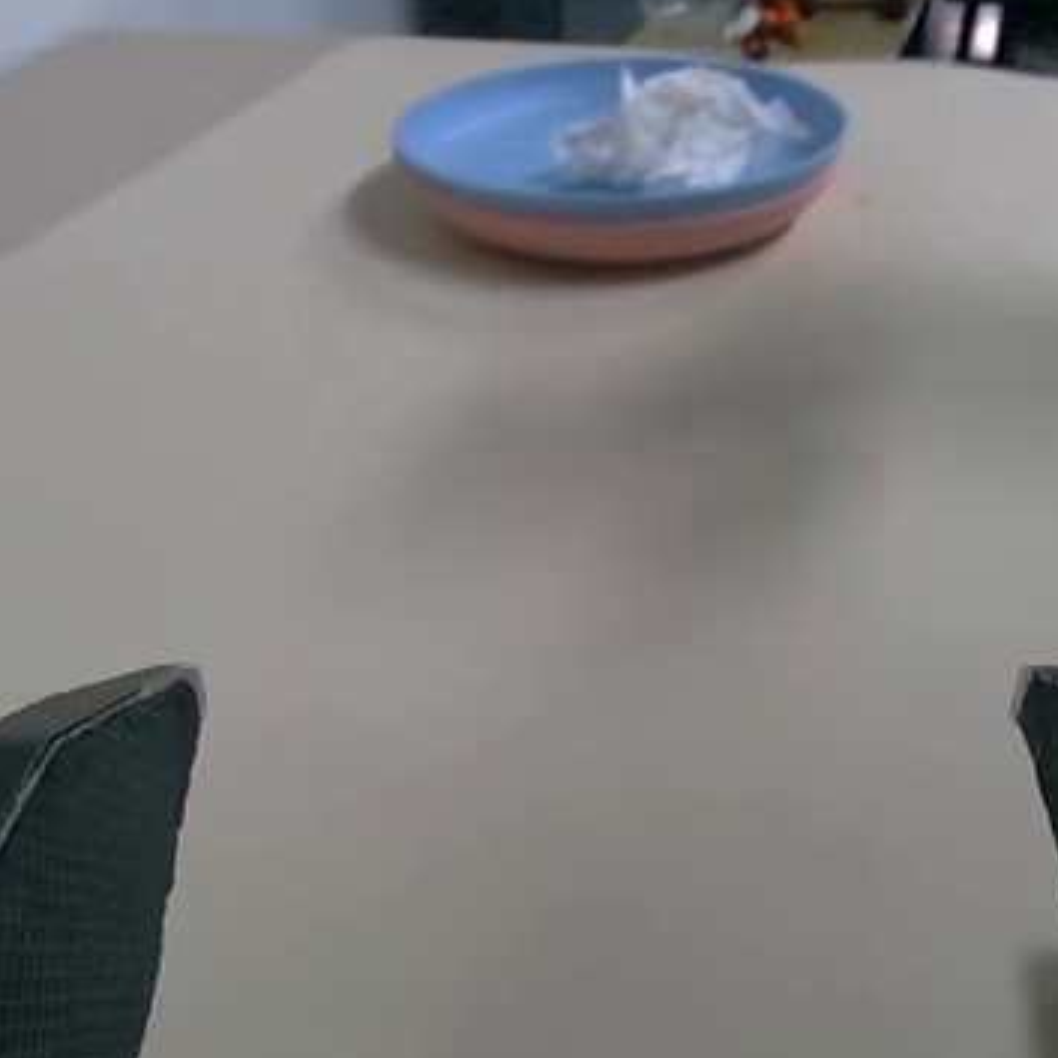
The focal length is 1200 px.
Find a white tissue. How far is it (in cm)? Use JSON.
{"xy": [690, 130], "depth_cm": 49.0}
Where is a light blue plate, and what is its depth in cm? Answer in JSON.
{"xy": [478, 139], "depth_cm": 53.7}
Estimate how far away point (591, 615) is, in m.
0.300
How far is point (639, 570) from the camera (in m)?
0.313
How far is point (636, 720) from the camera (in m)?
0.269
